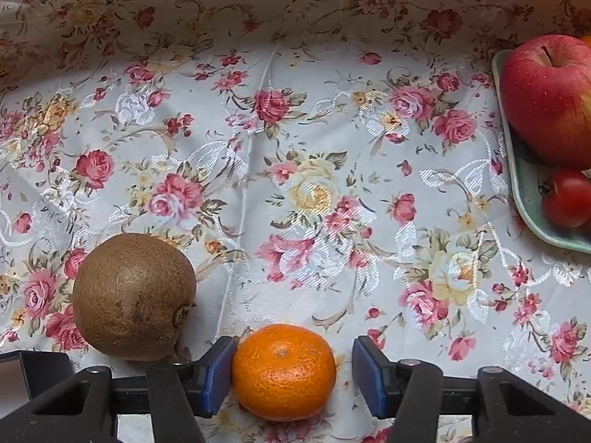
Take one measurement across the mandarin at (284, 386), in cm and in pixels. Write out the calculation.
Real size ≈ 3.8 cm
Edges: (284, 323), (284, 422)
Size in pixels = 422 − 323 = 99 px
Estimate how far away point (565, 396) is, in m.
0.154
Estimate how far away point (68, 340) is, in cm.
15.7
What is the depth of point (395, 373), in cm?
10.5
